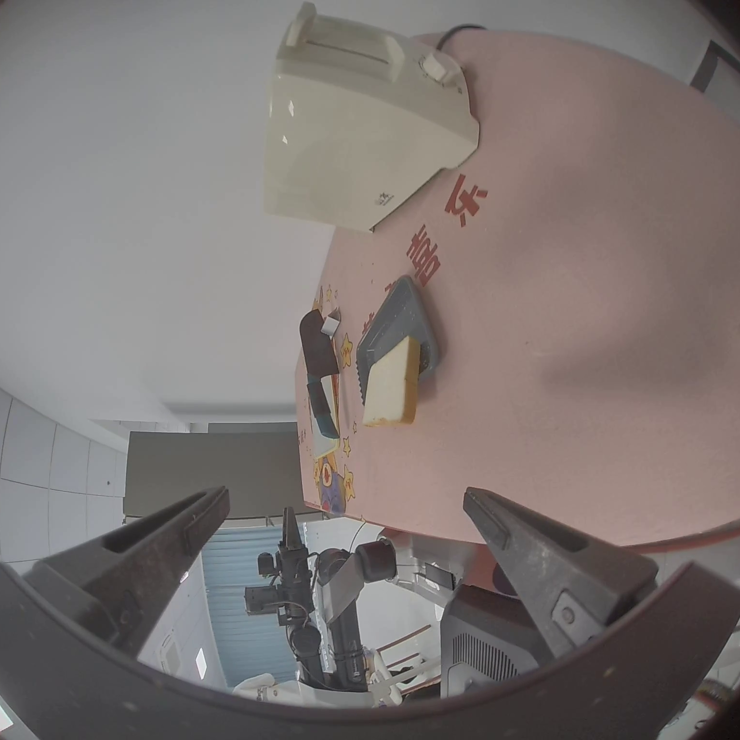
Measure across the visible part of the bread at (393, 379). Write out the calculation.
True size: about 7.8 cm
Edges: (388, 425), (397, 344)
Apparent size = sqrt((397 - 388)^2 + (425 - 344)^2) = 81 px
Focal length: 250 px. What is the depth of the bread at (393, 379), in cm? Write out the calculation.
Distance = focal length * true size / apparent size = 250 * 7.8 / 81 = 24.1 cm
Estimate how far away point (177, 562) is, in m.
0.058
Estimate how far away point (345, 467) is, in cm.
44.5
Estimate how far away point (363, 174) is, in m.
0.199
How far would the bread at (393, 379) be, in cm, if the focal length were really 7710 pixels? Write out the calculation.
Distance = focal length * true size / apparent size = 7710 * 7.8 / 81 = 742.4 cm
